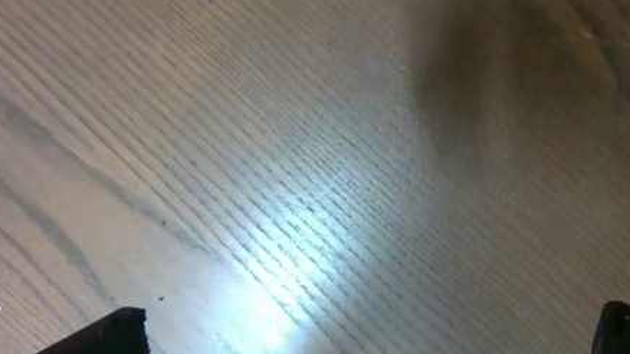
**From where this photo was taken, how far away is point (x=599, y=215) in centimeters? Leave out the unit.**
19.2

**distance camera point (x=531, y=30)
I need it in centimeters. Leave out the unit.**
18.6

**does point (x=64, y=350) sit closer to the lens than point (x=404, y=324) does**
Yep

**Measure the straight-line distance from point (x=404, y=324) to point (x=561, y=163). I need it in centimeters. Leave out the unit.**
10.4

**What's the distance from my viewpoint to point (x=403, y=39) in centimeters? Leave out the unit.**
20.1

